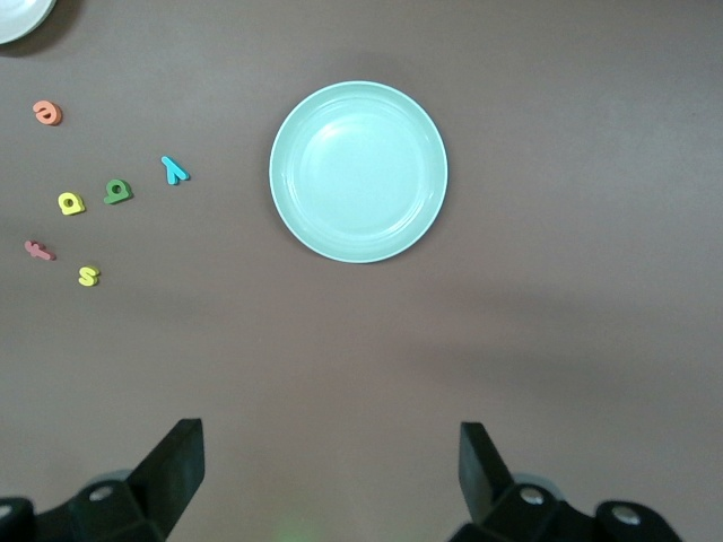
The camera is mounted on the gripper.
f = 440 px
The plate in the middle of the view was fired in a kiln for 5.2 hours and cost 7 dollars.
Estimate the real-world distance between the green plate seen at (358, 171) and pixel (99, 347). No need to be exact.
Between the green plate seen at (358, 171) and pixel (99, 347), the distance is 412 mm.

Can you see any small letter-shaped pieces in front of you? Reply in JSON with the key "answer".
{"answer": "yes"}

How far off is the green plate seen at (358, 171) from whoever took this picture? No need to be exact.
The z-distance from the camera to the green plate seen at (358, 171) is 505 mm.

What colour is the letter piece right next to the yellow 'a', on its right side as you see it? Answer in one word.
Green

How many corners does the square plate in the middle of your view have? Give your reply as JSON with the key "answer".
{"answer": "The plate in the middle is round, not square, so it has no corners."}

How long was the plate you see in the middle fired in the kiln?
For 5.2 hours

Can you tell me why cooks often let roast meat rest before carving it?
Resting helps the meat keep more of its juices when it is cut.

